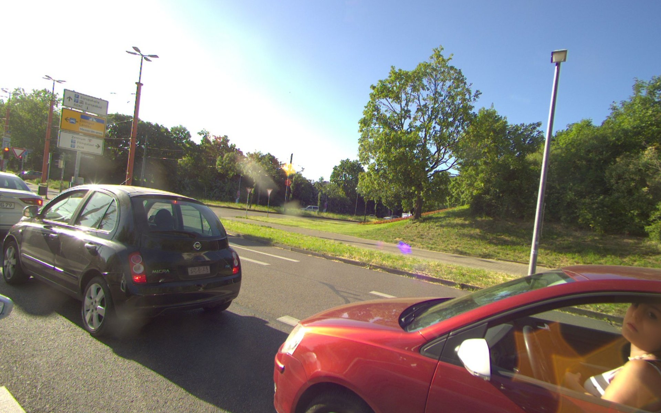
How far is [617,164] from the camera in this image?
16.7 metres

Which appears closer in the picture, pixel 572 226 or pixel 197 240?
pixel 197 240

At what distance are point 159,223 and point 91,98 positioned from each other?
20828 millimetres

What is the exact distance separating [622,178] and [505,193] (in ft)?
18.2

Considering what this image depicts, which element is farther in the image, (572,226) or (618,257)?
(572,226)

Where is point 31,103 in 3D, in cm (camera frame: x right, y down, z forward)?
(-6008, -2167, 6796)

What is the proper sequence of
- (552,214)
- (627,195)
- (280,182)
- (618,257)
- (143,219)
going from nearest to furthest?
(143,219) → (618,257) → (627,195) → (552,214) → (280,182)

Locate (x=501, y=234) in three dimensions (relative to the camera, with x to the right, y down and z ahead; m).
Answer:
(9.23, 1.00, 18.48)

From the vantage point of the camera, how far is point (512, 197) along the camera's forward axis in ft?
64.4

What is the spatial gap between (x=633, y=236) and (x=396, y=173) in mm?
12129

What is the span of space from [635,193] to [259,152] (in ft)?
130

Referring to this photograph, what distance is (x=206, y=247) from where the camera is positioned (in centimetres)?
399

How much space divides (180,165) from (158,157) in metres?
5.73

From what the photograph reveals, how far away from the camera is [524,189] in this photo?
19.8 m

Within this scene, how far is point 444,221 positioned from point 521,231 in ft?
16.4

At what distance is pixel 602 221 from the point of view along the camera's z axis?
16548 millimetres

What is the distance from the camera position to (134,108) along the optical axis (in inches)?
1150

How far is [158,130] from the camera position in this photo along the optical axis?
6586 cm

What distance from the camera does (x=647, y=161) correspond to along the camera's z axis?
16431 millimetres

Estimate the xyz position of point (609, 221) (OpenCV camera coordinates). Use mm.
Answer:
(13636, 254, 16669)

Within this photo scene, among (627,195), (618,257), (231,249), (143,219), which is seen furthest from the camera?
(627,195)

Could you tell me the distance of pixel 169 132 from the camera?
239 ft

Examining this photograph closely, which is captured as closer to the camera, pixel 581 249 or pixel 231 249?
pixel 231 249
